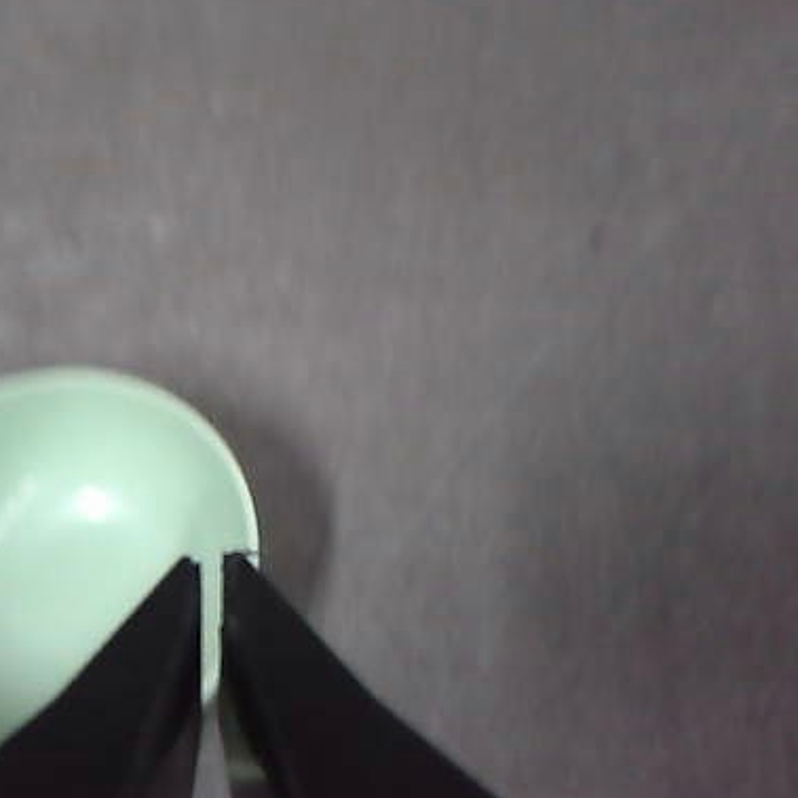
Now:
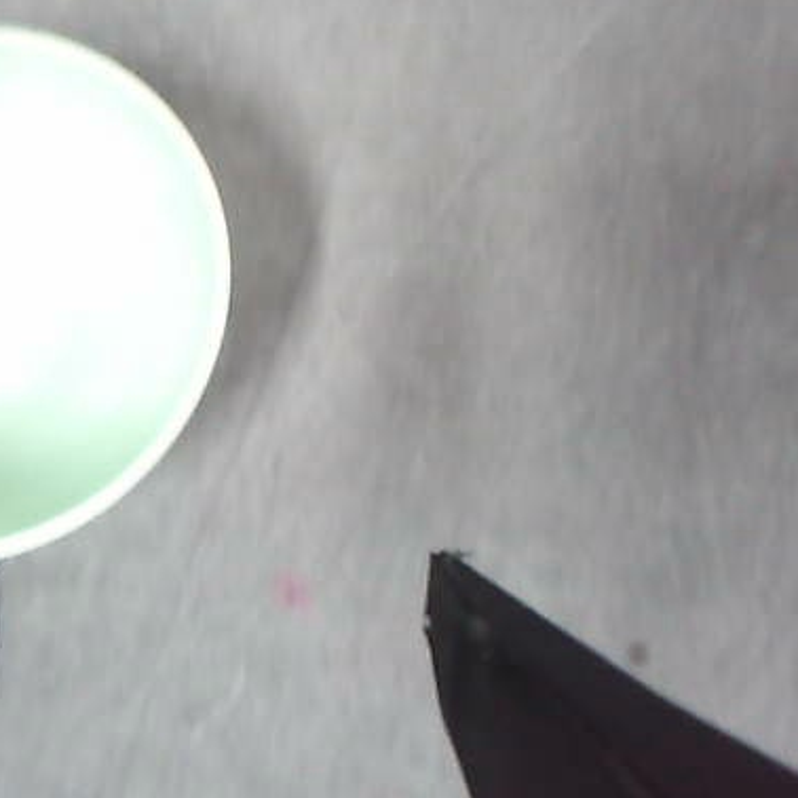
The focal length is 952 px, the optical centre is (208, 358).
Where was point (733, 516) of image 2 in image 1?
[720, 760]
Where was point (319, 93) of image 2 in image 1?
[324, 417]
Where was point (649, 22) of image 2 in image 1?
[578, 357]
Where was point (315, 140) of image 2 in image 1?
[324, 452]
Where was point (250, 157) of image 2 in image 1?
[271, 466]
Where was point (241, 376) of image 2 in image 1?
hidden
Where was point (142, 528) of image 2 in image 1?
hidden
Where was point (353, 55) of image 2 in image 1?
[349, 388]
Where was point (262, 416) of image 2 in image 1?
hidden
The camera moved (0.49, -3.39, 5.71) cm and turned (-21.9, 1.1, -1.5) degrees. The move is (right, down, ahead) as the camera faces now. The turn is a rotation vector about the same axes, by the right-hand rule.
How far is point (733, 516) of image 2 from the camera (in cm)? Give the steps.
Match in image 1: (720, 760)
Lens distortion: small
Corrected for the turn = (720, 760) rotated by (21.9, -1.1, 1.5) degrees = (652, 384)
Parallax in y = 384 − 516 = -132 px
Pixels from centre = 384 − 358 = 26 px
Depth = (focal length × move down − pixels from centre × move ahead) ÷ parallax = (952 × (-3.39) − 26 × 5.71) ÷ (-132) = (-3227.28 − 148.46) ÷ (-132) = -3375.74 ÷ (-132) = 25.6 cm
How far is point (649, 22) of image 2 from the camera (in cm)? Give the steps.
Match in image 1: (578, 357)
Lens distortion: small
Corrected for the turn = (578, 357) rotated by (21.9, -1.1, 1.5) degrees = (589, -14)
Parallax in x = 589 − 649 = -60 px
Pixels from centre = 589 − 208 = 381 px
Depth = (focal length × move right − pixels from centre × move ahead) ÷ parallax = (952 × 0.49 − 381 × 5.71) ÷ (-60) = (466.48 − 2175.51) ÷ (-60) = -1709.03 ÷ (-60) = 28.5 cm
